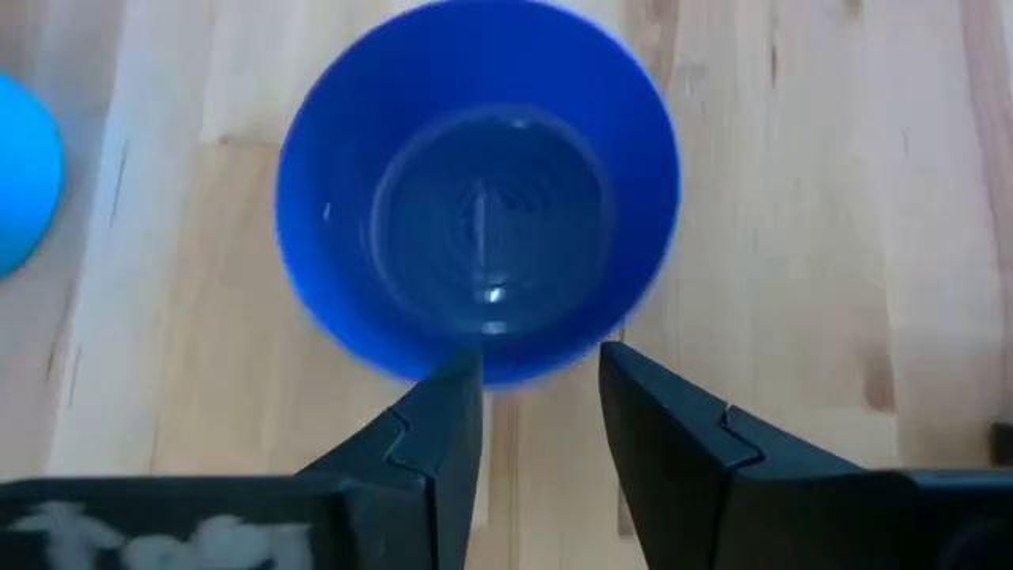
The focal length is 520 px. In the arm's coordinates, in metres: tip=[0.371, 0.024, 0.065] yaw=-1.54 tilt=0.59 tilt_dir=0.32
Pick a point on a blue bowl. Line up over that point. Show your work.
Blue bowl: pixel (462, 56)
Going straight down, the gripper lands at: (563, 373)
Error right in the picture ≈ -0.033 m
Error up in the picture ≈ 0.107 m
Picture right, in the arm's axes = (cos(yaw), sin(yaw)) = (cos(-1.54), sin(-1.54)) = (0.031, -1.000)
Picture up, in the arm's axes = (-sin(yaw), cos(yaw)) = (1.000, 0.031)
Move = error right × picture right + error up × picture up = -0.033 × (0.031, -1.000) + 0.107 × (1.000, 0.031) = (0.106, 0.036) m
Goal = tip + move = (0.371, 0.024) + (0.106, 0.036) = (0.477, 0.060) m
Distance to move = √(0.106² + 0.036²) = 0.112 m
Lined up before moving (within 0.02 m)? 0.112 ≥ 0.02, so no
